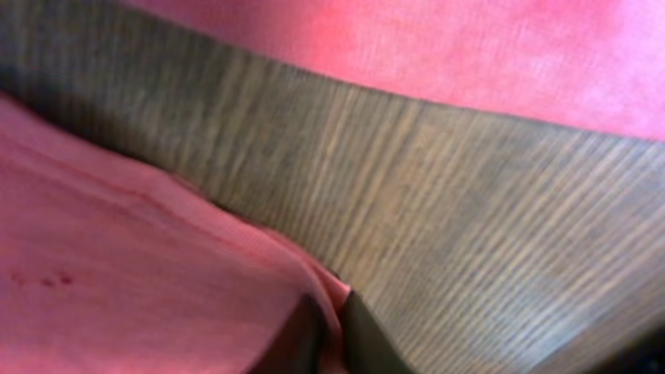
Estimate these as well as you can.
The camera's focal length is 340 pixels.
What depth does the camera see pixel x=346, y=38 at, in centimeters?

Approximately 5.8cm.

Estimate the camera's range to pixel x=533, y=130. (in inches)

It's roughly 2.6in from the lens.

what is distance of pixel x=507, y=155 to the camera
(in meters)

Maybe 0.069m.

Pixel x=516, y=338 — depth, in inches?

That's 3.9in.

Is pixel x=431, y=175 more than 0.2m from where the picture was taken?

no

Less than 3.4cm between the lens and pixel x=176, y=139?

no

